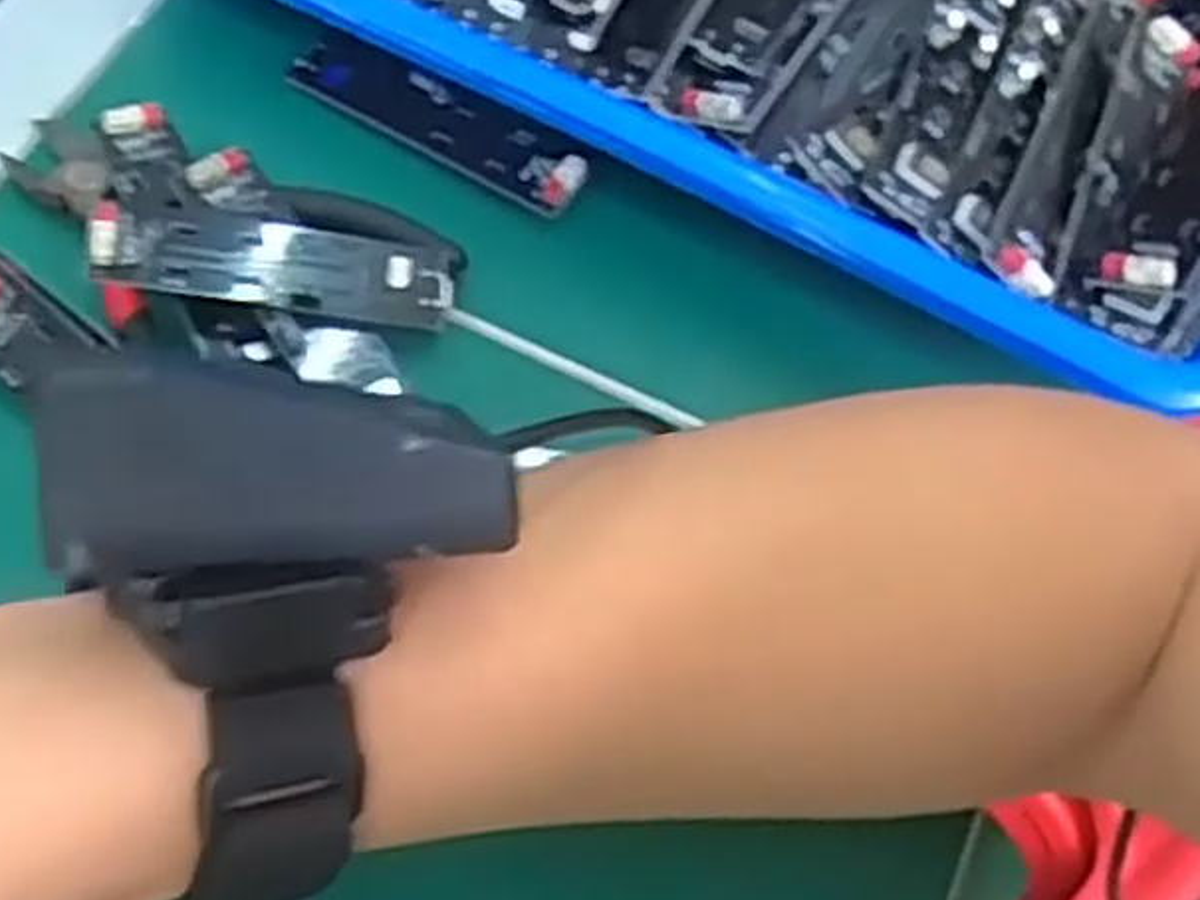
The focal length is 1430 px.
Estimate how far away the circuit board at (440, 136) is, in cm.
40.6
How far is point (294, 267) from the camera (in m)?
0.36
